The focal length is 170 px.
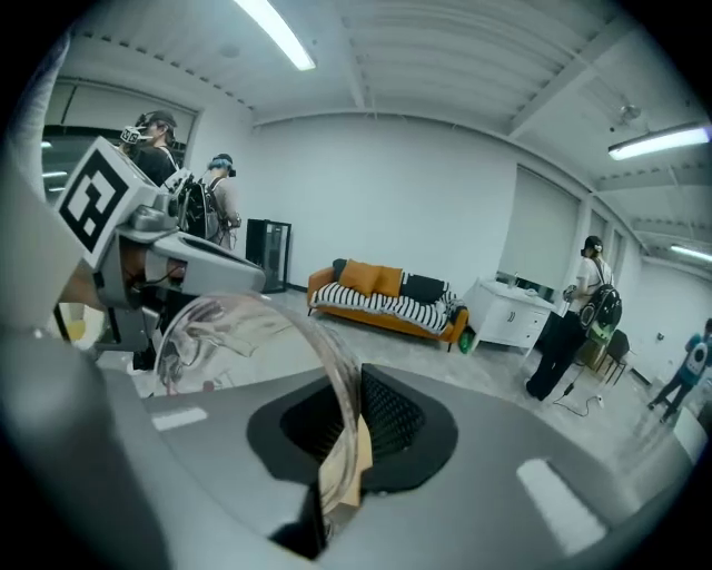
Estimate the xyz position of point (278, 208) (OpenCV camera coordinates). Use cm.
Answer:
(-117.8, -105.0, 218.8)

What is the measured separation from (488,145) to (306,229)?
258.6cm

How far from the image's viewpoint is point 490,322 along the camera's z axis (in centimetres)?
150.7

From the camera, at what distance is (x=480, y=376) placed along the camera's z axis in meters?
1.23

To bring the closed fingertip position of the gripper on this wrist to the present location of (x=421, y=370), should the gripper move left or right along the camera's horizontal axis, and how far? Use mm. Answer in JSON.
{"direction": "right", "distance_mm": 531}

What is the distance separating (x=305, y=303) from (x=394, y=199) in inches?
67.01

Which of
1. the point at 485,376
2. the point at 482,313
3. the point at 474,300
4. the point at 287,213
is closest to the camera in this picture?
the point at 485,376

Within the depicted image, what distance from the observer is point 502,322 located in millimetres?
1469

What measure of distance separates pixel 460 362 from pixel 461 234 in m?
1.40

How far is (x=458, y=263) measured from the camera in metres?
1.83

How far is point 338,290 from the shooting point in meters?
1.80

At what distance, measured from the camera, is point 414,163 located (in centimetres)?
166.7

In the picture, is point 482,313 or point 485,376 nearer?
point 485,376

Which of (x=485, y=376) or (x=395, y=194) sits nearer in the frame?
(x=485, y=376)

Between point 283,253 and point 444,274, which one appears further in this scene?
point 283,253

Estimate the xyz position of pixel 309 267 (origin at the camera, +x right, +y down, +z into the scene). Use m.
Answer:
(-0.708, -0.190, 2.310)

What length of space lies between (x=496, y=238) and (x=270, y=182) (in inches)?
123.48

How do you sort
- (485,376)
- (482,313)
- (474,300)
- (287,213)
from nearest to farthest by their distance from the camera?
(485,376) → (482,313) → (474,300) → (287,213)

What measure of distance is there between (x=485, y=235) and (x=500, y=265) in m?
0.47

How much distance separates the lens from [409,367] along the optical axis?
4.332 feet

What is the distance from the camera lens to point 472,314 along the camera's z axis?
1.78m

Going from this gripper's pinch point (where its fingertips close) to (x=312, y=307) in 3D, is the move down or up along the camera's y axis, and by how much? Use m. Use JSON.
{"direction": "down", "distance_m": 0.230}

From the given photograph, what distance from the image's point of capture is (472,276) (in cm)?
182.5

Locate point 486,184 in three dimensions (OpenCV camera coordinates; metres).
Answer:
(1.477, -1.131, 1.522)

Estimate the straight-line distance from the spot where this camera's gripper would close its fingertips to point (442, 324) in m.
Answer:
1.60

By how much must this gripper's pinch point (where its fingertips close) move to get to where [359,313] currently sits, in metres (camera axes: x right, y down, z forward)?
(0.006, 0.263, 1.519)

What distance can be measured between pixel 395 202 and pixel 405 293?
3.553 feet
